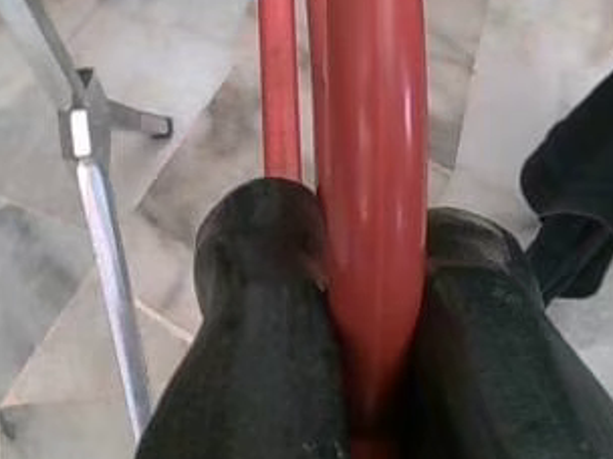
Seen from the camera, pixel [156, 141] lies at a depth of 38 inches.
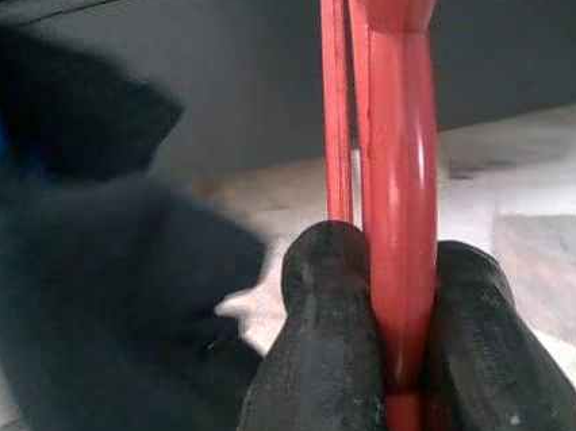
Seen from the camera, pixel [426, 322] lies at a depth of 3 inches.
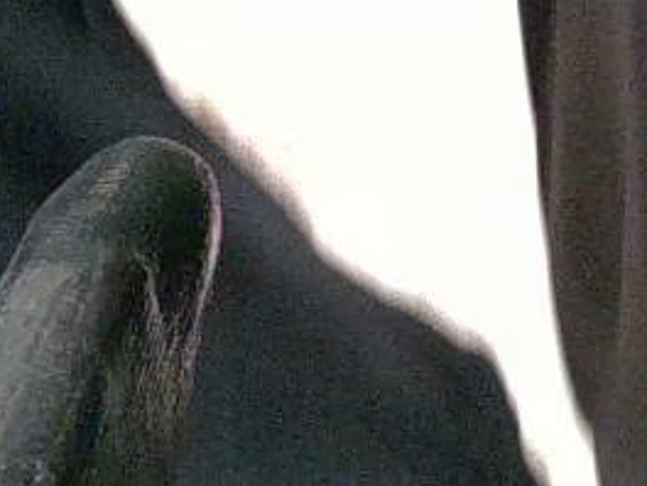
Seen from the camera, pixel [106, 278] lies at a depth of 3 inches.
